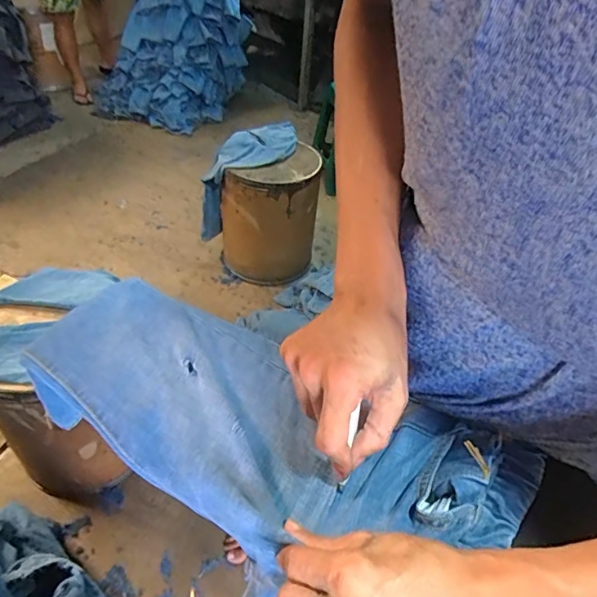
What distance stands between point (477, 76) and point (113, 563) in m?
1.302

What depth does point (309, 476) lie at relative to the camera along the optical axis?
1.225 ft

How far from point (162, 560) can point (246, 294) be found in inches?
40.86

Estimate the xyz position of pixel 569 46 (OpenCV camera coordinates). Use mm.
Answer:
(109, -101, 189)

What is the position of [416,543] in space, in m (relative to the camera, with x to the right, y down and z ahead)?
(0.069, 0.143, 0.281)

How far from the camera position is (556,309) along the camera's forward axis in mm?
264

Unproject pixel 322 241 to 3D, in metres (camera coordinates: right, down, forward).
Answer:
(0.110, -0.265, 2.217)

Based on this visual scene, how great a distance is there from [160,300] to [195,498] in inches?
8.33

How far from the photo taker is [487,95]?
231 millimetres

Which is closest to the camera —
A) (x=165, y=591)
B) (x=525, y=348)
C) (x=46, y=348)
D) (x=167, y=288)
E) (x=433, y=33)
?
(x=433, y=33)

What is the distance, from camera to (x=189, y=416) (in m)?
0.405

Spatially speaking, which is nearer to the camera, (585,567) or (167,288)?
(585,567)

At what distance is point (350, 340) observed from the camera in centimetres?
33.5

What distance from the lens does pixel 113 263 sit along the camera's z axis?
2.079 meters

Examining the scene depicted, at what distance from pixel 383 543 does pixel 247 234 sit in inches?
67.06

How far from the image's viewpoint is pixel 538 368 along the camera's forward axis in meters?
0.328

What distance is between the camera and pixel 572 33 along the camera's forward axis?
0.609 feet

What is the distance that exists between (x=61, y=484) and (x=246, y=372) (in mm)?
1042

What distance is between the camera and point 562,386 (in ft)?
1.070

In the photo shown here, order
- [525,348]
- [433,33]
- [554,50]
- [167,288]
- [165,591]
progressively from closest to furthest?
[554,50], [433,33], [525,348], [165,591], [167,288]

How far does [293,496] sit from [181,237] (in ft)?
6.540

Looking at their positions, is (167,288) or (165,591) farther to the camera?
(167,288)

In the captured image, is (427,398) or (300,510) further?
(427,398)
